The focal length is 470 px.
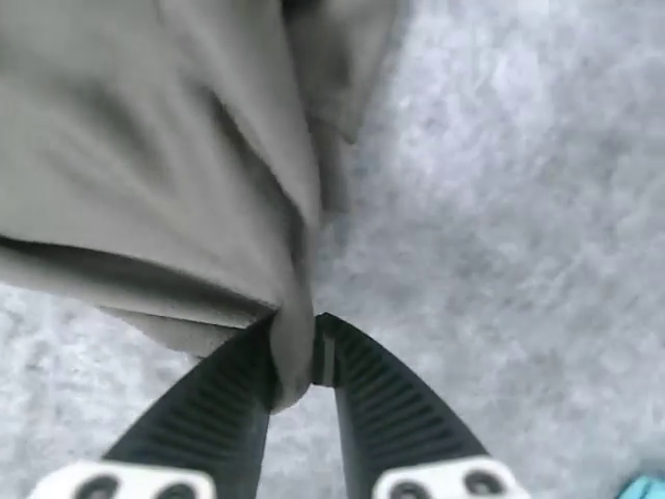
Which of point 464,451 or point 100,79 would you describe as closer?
point 464,451

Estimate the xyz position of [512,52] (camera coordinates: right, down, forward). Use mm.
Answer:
(42, -48, 115)

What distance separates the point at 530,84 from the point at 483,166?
23 millimetres

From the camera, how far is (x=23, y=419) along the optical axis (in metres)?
0.154

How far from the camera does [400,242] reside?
0.133 meters

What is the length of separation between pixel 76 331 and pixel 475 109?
13.1cm

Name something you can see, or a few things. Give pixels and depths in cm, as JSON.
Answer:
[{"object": "grey table", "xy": [520, 155], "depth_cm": 12.5}, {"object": "olive shirt", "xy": [156, 155], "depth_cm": 11.9}]

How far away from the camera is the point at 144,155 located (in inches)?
4.67

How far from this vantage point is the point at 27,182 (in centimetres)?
11.9

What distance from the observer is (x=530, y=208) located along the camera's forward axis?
0.131 metres

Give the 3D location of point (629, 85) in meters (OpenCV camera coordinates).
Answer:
(0.072, -0.042, 0.119)

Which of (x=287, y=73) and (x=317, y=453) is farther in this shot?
(x=317, y=453)

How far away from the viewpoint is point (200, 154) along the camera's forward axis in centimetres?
11.8

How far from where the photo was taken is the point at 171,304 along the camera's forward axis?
0.131 m

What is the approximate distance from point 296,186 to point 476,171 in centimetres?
4.8

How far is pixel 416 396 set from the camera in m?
0.097

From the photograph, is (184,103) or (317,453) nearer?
(184,103)

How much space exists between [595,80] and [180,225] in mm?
113
